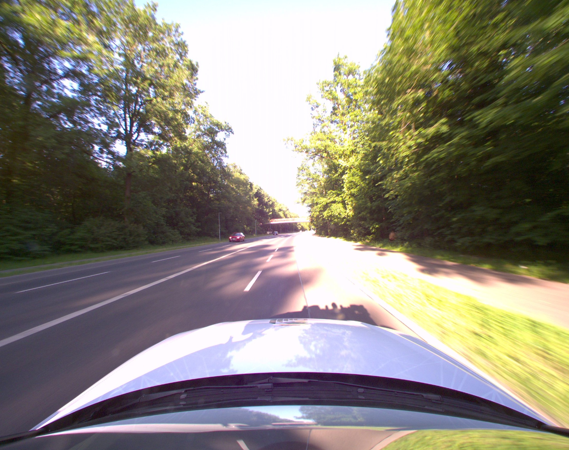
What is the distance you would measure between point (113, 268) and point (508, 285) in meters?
13.6

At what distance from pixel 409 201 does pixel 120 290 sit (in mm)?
14905

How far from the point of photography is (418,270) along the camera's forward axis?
8.28 m

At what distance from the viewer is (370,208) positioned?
2359 centimetres

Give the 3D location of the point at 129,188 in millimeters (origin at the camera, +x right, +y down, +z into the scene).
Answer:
(-15825, -3627, 24007)

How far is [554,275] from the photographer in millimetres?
6368

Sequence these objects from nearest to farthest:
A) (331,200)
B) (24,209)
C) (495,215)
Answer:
(495,215) < (24,209) < (331,200)

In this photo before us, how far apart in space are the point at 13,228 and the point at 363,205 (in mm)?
23672

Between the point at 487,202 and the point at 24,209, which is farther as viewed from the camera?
the point at 24,209

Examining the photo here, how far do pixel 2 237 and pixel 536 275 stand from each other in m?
24.1

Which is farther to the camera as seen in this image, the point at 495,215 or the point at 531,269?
the point at 495,215

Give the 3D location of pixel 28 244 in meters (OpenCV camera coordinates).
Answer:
(-15.85, 1.18, 14.54)

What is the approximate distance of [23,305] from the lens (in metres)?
5.01

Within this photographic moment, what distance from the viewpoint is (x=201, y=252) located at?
17203 millimetres

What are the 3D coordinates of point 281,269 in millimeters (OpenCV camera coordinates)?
(-123, 1762, 9434)

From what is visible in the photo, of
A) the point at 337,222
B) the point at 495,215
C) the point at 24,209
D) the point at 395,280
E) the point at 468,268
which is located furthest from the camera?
the point at 337,222

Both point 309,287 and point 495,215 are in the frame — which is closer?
point 309,287

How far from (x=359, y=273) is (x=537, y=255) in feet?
20.6

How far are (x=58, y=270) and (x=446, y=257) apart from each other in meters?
16.8

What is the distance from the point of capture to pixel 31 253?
1439 centimetres

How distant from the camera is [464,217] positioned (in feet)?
36.1

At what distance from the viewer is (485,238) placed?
9.19 meters

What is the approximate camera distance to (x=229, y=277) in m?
7.89
